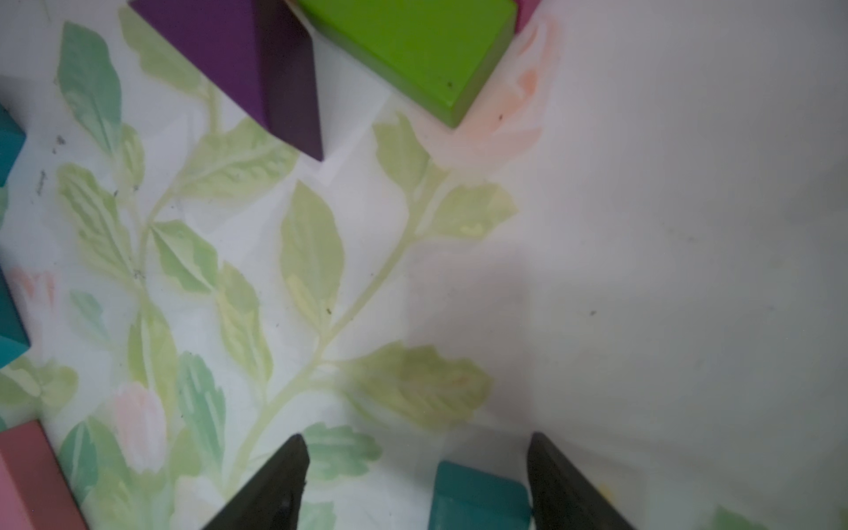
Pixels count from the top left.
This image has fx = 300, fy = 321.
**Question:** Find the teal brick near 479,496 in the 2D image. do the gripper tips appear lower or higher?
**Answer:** higher

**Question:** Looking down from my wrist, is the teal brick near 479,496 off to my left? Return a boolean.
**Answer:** false

